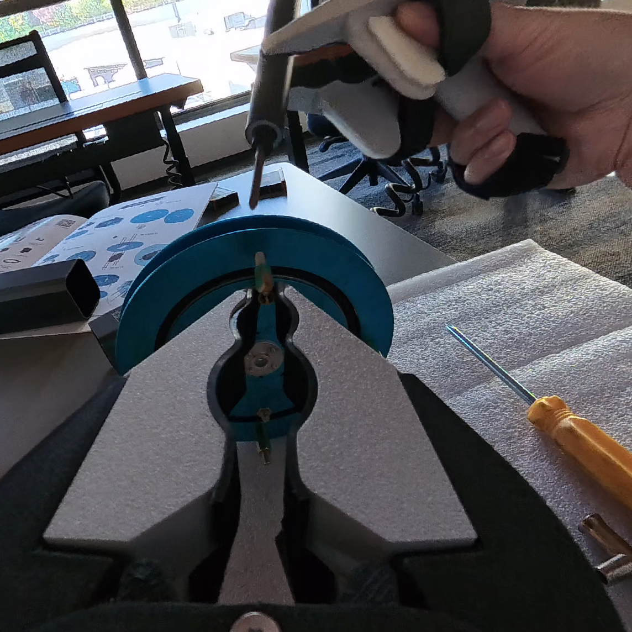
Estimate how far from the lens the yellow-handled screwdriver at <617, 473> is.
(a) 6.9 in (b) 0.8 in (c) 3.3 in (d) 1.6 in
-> (a) 6.9 in
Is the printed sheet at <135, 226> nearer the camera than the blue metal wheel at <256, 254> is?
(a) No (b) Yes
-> (a) No
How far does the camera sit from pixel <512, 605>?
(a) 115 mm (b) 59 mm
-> (b) 59 mm
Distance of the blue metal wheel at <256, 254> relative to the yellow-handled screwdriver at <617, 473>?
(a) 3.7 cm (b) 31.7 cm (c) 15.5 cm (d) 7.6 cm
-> (c) 15.5 cm
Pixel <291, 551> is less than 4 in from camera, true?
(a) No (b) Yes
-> (a) No
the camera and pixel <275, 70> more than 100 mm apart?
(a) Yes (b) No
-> (a) Yes
